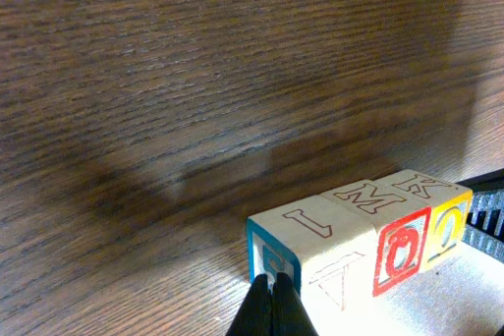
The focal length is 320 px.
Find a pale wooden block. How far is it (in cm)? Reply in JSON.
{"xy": [445, 196], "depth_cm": 12.2}
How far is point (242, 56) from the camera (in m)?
0.091
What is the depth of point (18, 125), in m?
0.067
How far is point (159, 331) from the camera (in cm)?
10.2
